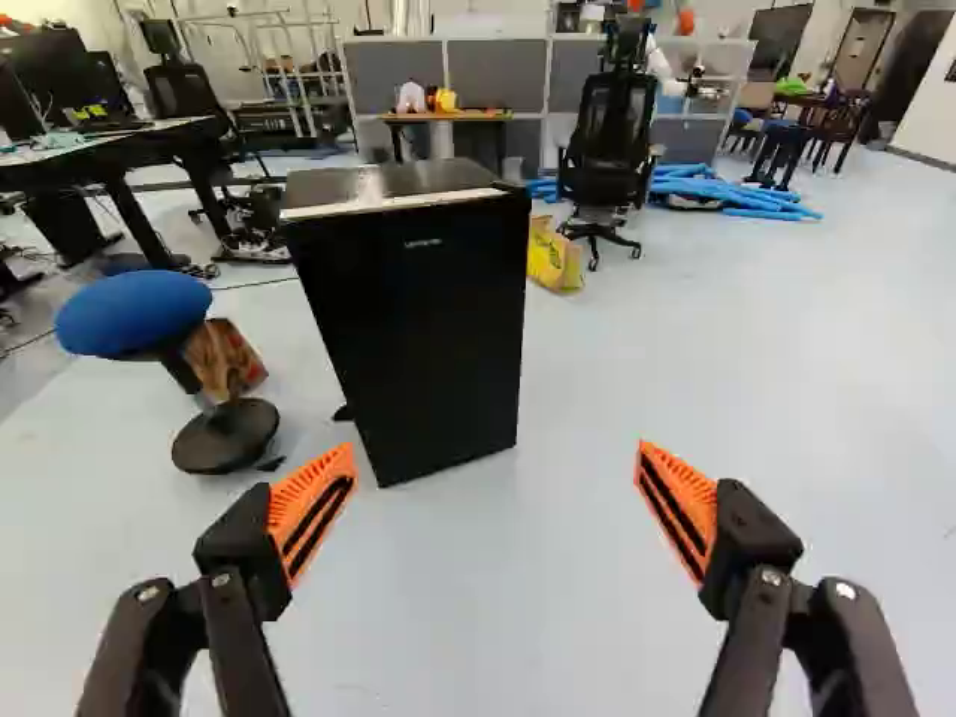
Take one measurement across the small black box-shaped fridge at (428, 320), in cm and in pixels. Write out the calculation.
True size ≈ 43.8 cm
Edges: (319, 330), (523, 313)
Size in pixels = √((523 - 319)² + (330 - 313)²) = 205 px
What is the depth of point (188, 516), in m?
0.99
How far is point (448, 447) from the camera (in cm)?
104.1
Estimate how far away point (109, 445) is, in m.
1.19
